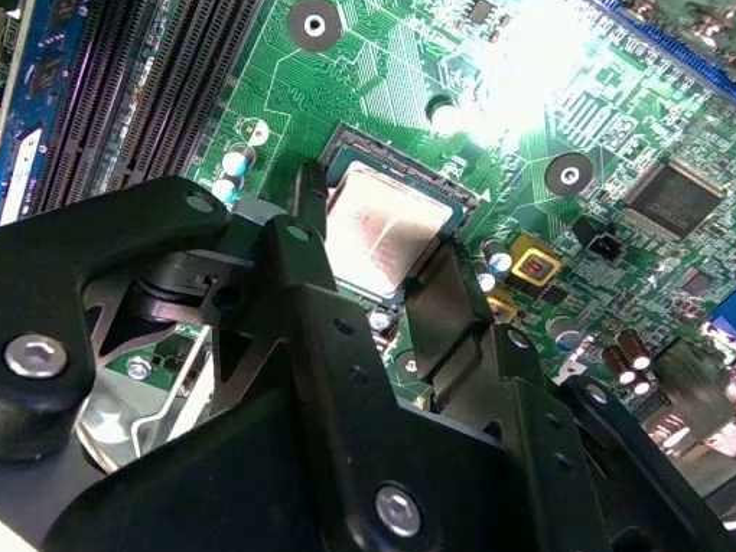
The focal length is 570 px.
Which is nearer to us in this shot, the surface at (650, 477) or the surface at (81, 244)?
Of the surface at (81, 244) and the surface at (650, 477), the one nearer the lens is the surface at (81, 244).
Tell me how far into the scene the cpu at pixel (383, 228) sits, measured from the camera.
Along the camera's viewing axis, the cpu at pixel (383, 228) is 15.0 cm out.
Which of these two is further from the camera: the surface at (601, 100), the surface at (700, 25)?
Between the surface at (601, 100) and the surface at (700, 25), the more distant from the lens is the surface at (601, 100).
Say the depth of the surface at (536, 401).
The depth of the surface at (536, 401) is 10.0 cm.
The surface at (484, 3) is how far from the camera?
The z-distance from the camera to the surface at (484, 3) is 12.7 cm.
